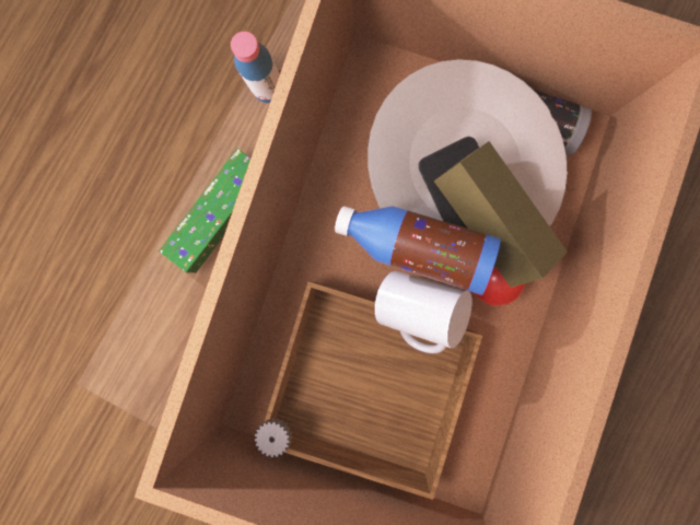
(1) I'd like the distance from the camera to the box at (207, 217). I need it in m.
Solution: Depth: 0.689 m.
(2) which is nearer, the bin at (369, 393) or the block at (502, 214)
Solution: The block sits closer.
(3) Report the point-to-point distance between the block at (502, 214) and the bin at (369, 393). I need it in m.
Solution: Roughly 0.318 m.
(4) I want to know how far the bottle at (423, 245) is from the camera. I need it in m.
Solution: The bottle at (423, 245) sits about 0.510 m away.
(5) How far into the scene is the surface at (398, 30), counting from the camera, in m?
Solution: That's 0.669 m.
